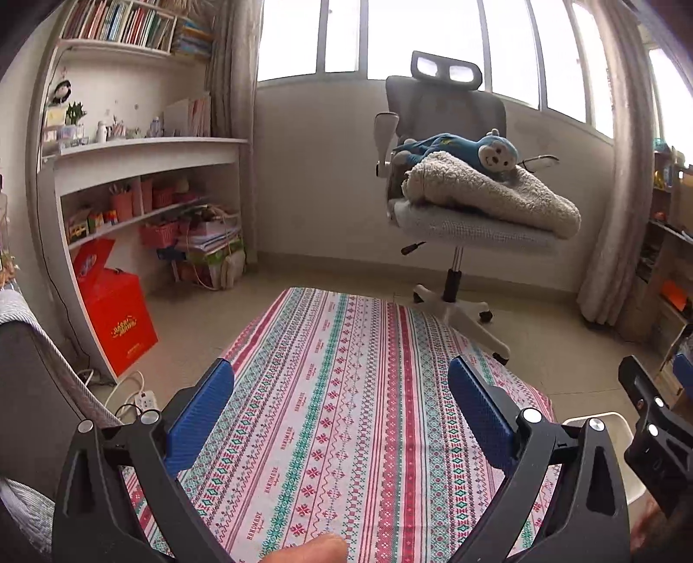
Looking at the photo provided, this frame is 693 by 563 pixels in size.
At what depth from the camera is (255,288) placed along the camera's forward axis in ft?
4.291

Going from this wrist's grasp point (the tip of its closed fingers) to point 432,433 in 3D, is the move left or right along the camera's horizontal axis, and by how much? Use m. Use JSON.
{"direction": "right", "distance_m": 0.137}

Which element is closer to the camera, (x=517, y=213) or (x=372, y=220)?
(x=517, y=213)

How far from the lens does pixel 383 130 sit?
67.1 cm

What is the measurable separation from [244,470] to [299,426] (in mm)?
108

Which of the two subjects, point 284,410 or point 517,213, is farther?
point 517,213

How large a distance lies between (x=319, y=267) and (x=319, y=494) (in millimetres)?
1288

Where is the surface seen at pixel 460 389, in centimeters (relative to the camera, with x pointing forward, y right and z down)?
(9.7, 4.9, 4.2)

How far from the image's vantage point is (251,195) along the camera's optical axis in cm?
130.4

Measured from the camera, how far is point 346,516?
0.740 feet

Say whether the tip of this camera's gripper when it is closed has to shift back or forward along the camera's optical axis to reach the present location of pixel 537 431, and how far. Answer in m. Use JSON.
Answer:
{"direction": "back", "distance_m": 0.076}

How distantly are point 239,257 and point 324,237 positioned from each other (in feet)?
1.525

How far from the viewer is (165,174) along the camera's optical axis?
3.500 ft

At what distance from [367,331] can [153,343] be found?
33.29 inches

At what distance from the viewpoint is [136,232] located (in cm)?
104.6

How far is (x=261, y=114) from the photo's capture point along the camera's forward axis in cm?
116.7

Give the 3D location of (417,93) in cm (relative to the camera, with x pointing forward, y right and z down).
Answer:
(82.7, 30.3, -77.1)

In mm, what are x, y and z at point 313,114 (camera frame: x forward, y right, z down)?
(1138, -138, -870)

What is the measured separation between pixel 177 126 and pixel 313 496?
61.19 inches

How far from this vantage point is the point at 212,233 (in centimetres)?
115.0

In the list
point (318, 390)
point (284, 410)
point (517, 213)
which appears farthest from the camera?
point (517, 213)

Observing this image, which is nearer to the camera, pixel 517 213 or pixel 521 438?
pixel 521 438

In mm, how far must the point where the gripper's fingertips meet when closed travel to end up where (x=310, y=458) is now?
261

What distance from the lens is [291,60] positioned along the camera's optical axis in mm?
1056

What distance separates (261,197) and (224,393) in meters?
1.432

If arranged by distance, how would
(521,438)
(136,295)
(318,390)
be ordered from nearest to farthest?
(521,438)
(318,390)
(136,295)

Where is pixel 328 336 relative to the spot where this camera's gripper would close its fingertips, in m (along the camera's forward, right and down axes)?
(0.416, -0.027, 0.068)
